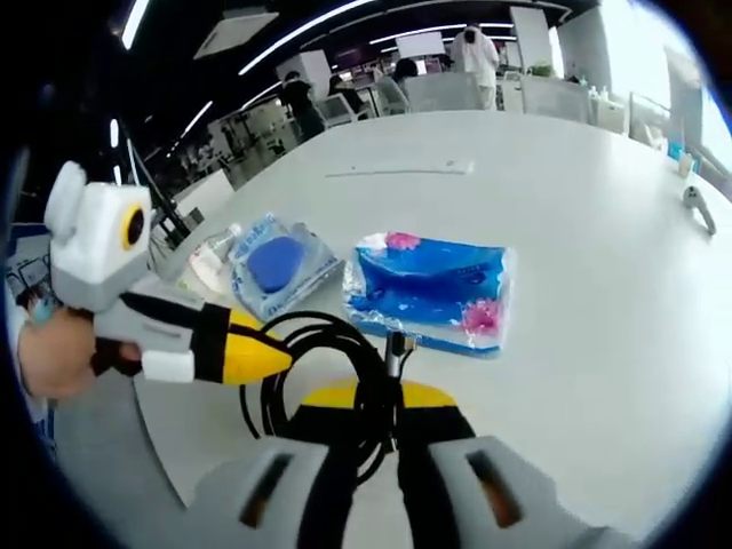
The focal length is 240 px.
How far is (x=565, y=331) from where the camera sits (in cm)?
14.1

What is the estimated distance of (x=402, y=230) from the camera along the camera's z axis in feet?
0.907

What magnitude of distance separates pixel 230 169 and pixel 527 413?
227.45 inches

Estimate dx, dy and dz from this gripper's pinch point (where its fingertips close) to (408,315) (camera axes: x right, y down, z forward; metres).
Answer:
(0.015, -0.026, 0.061)

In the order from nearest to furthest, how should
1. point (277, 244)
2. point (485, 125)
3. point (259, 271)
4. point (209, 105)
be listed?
point (259, 271) → point (277, 244) → point (485, 125) → point (209, 105)

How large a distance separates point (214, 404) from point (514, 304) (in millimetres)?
297

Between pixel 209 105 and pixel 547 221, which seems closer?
pixel 547 221

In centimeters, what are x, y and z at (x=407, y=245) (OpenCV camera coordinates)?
(3.2, -3.3, 23.9)

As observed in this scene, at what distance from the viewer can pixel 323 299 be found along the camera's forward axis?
235 millimetres

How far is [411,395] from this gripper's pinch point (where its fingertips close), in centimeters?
3.9

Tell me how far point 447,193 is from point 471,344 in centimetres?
22.2

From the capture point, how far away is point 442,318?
17.9 centimetres

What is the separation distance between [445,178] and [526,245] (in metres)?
0.180

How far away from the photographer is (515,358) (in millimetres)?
144

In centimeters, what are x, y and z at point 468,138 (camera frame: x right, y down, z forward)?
(20.8, -31.3, 44.7)

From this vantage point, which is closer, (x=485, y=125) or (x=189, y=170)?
(x=485, y=125)

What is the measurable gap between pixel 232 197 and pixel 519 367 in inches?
33.27

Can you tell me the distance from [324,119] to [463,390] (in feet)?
10.229

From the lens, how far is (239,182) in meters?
3.778

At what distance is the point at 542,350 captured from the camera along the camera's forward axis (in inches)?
5.50

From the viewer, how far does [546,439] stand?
98 mm

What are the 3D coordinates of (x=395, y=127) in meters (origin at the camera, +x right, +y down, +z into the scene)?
(0.061, -0.480, 0.659)

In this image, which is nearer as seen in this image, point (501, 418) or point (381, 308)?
point (501, 418)

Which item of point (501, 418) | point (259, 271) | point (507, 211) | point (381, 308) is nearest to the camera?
point (501, 418)

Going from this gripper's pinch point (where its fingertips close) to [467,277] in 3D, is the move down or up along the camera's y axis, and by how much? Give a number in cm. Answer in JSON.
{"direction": "up", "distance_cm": 5.6}

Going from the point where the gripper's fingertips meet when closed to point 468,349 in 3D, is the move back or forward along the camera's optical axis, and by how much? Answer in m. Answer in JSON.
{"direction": "forward", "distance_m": 0.030}

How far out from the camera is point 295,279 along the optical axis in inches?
10.15
